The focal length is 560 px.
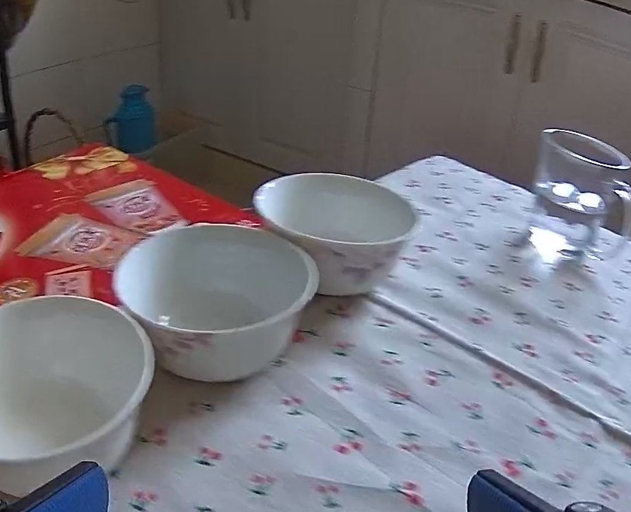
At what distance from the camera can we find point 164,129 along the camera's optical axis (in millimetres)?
1798

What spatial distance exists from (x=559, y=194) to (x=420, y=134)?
95.0 cm

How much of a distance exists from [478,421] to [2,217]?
0.48m

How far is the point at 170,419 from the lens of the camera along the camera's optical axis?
27.5cm

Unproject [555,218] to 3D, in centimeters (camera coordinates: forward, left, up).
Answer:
(45.8, -20.9, 3.8)

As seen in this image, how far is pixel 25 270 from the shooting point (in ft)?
1.40

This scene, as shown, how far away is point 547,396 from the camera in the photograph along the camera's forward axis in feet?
1.03

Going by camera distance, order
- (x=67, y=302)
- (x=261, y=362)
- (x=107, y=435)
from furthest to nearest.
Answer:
1. (x=261, y=362)
2. (x=67, y=302)
3. (x=107, y=435)

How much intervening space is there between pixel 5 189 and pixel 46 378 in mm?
386

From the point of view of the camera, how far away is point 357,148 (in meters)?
1.50

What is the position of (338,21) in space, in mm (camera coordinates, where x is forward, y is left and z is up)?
(1372, -63, 616)

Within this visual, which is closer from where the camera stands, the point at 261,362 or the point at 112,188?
the point at 261,362

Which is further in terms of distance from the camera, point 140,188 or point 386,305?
point 140,188

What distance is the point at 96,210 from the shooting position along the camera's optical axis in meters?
0.52

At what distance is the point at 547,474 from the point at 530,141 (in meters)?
1.06

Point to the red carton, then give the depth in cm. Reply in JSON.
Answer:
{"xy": [24, 248], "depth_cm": 45.7}

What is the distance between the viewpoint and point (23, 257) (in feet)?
1.46

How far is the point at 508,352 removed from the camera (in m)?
0.35
